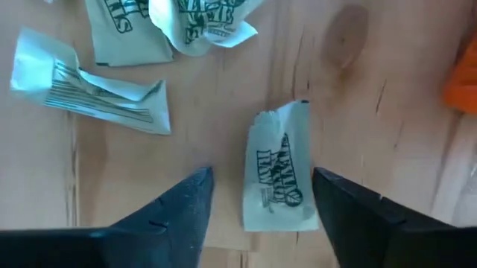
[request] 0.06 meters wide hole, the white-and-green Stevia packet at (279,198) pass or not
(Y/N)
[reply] Y.
